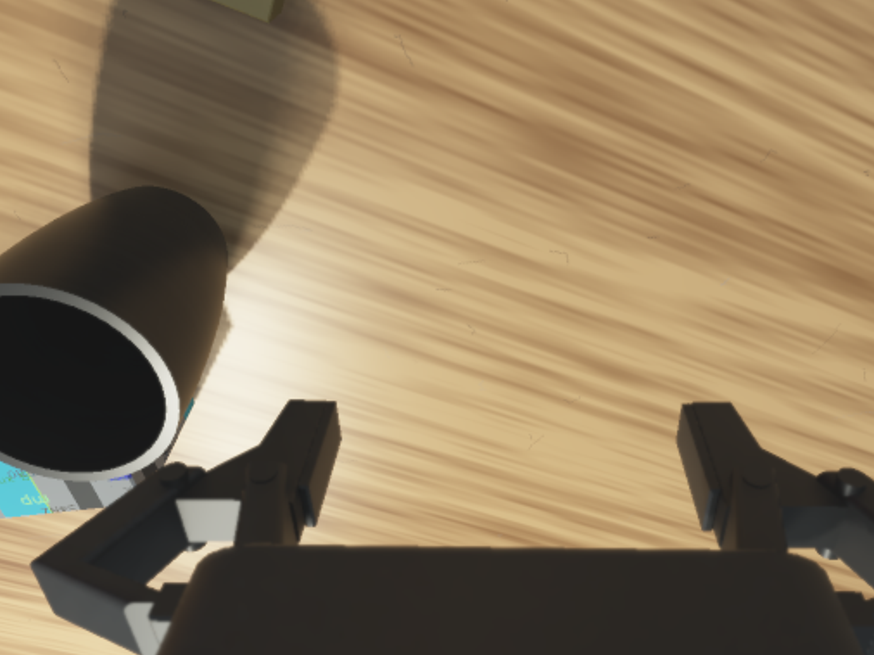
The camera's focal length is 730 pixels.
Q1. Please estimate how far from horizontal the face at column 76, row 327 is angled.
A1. ~82 degrees

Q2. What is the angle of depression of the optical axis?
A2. ~57 degrees

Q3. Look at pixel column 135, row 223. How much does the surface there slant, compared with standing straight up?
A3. ~6 degrees

